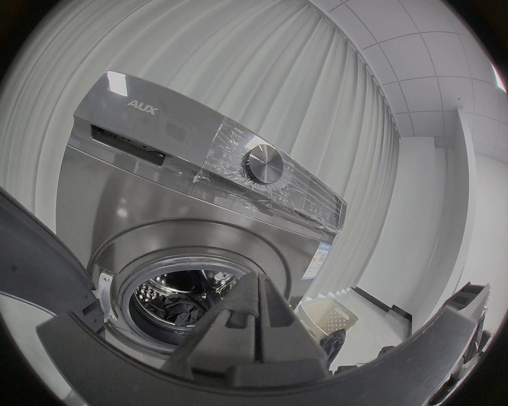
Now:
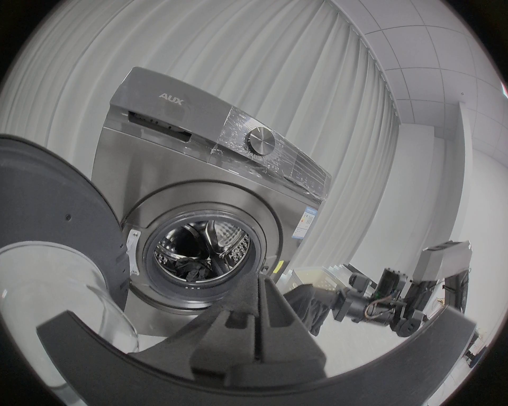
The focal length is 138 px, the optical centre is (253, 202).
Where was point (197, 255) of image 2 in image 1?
[191, 289]
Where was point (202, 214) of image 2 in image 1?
[187, 262]
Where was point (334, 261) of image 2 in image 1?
[342, 285]
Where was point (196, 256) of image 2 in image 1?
[189, 290]
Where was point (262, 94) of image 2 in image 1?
[263, 112]
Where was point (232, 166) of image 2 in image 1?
[227, 201]
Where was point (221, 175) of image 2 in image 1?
[212, 213]
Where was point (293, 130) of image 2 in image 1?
[298, 148]
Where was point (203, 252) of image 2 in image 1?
[197, 286]
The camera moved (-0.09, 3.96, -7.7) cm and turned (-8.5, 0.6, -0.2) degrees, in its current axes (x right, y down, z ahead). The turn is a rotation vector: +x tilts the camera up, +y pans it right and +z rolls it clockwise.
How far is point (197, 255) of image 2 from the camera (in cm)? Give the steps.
Same point in image 1: (191, 289)
Lens distortion: too large to triangulate
Depth ≈ 65.8 cm
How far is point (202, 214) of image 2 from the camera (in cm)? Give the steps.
Same point in image 1: (187, 262)
Lens distortion: too large to triangulate
Depth ≈ 28.2 cm
